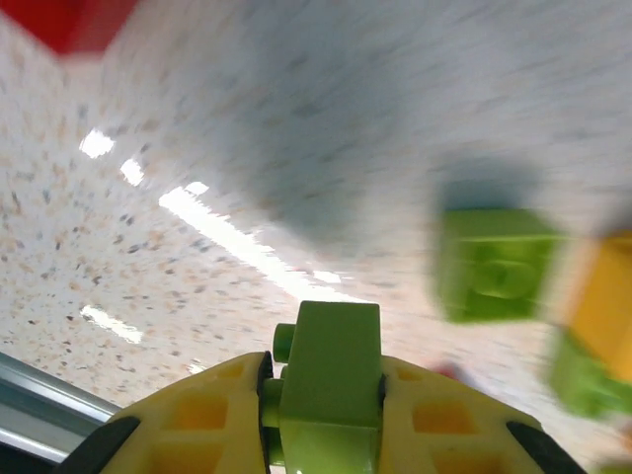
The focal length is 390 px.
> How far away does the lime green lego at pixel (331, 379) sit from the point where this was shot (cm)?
7.2 centimeters.
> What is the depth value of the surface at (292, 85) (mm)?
107 millimeters.
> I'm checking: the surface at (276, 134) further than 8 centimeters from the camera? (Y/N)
Y.
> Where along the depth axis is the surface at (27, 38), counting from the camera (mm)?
99 millimeters.
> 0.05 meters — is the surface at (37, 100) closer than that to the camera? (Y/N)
N.
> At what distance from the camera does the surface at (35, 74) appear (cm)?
10.3 centimeters.
